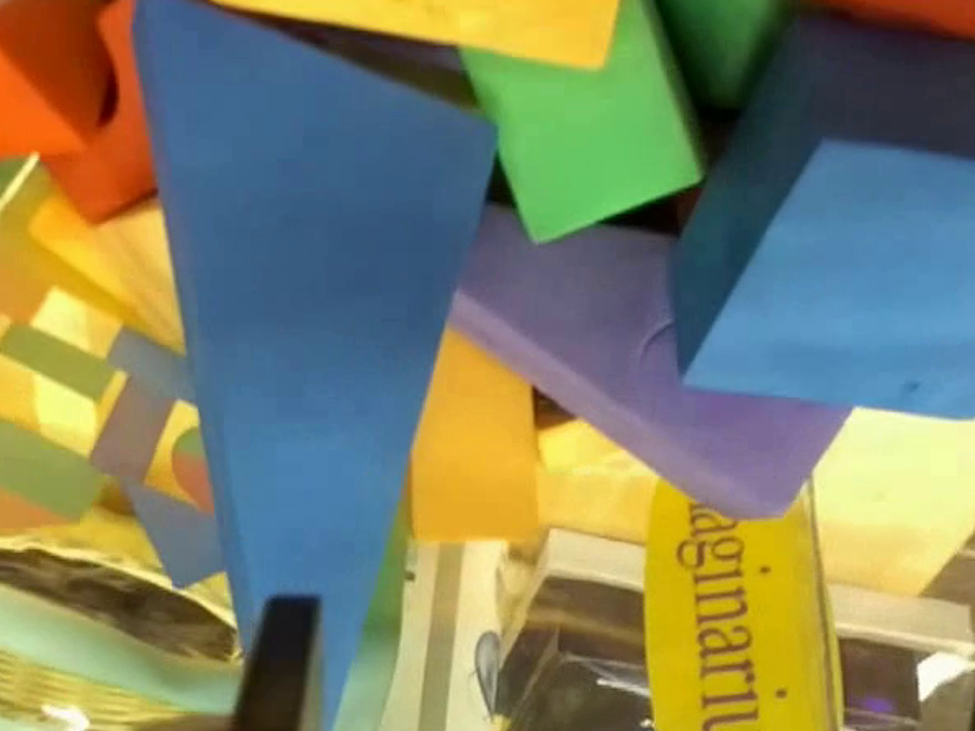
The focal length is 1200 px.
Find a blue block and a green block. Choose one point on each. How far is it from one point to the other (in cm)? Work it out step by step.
Blue block: at (946, 182), depth ≈ 22.3 cm
Green block: at (597, 125), depth ≈ 23.4 cm
Offset across the image ≈ 6.5 cm
Depth offset = 23.4 − 22.3 = 1.1 cm
Distance = √(offset across the image² + depth offset²) = √(6.5² + 1.1²) = 6.6 cm
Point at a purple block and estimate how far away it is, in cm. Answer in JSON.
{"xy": [560, 304], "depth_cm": 29.3}
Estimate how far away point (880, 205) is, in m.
0.23
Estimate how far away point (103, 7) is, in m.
0.27
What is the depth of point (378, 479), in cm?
23.2
